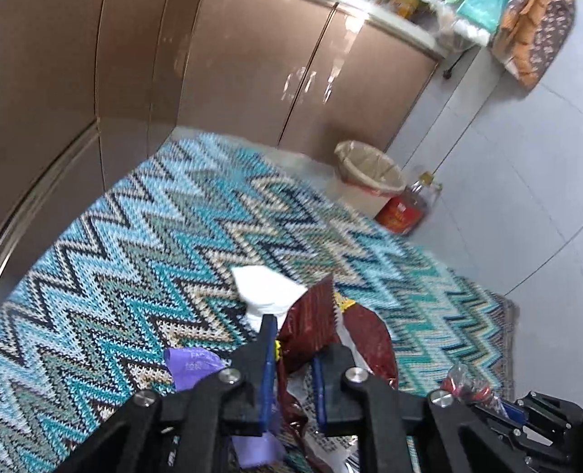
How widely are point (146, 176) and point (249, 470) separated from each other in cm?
31.2

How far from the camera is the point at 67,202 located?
1.217 ft

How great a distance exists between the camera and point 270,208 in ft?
1.059

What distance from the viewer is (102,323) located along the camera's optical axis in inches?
7.05

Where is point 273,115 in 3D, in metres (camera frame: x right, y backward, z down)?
(-0.072, -1.037, -0.481)

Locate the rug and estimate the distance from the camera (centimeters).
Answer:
(116, 252), 22.1 centimeters

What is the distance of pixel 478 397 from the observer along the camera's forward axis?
14.9cm

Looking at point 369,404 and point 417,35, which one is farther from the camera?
point 417,35

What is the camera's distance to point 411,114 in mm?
991

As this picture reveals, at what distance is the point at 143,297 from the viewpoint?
0.679ft

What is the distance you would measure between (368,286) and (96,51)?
0.563 metres

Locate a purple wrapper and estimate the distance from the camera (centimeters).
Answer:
(191, 368), 15.0 centimeters

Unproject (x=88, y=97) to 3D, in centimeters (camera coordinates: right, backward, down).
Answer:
(-36.0, -35.3, -25.3)

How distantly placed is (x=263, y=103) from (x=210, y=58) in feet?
0.910

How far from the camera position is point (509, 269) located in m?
0.606

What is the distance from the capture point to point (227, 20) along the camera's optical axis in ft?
2.396

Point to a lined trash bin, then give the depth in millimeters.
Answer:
(368,180), 864 millimeters

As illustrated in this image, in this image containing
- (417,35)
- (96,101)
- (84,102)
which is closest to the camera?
(84,102)

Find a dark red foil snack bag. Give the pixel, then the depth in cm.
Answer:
[320, 320], 10.2 cm

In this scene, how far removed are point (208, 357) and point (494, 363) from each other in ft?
1.214

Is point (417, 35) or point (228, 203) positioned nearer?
point (228, 203)
